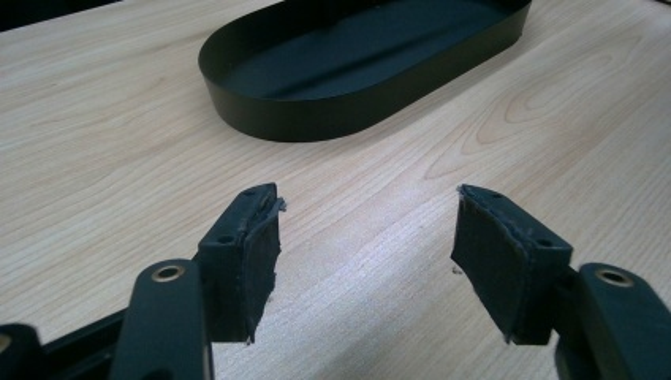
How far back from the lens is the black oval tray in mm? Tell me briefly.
The camera is 274 mm from the black oval tray.

